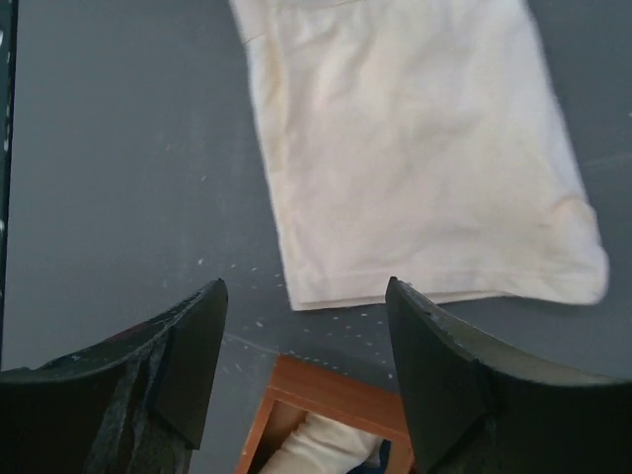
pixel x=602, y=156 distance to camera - 24 centimeters
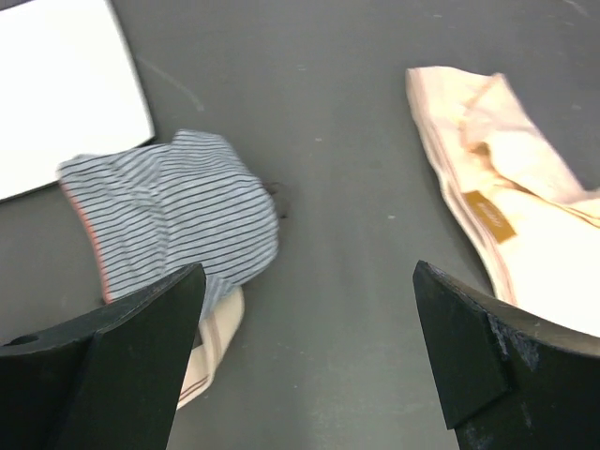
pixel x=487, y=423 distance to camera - 9 centimeters
